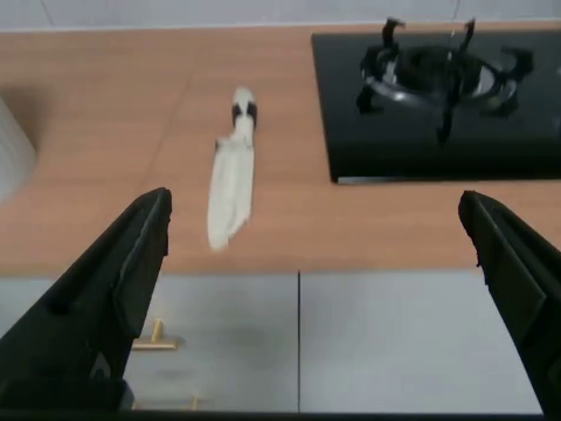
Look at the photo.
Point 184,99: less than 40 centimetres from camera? no
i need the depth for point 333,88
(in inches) 19.9 inches
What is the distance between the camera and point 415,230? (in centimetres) 34.1 centimetres
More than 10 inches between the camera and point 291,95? yes
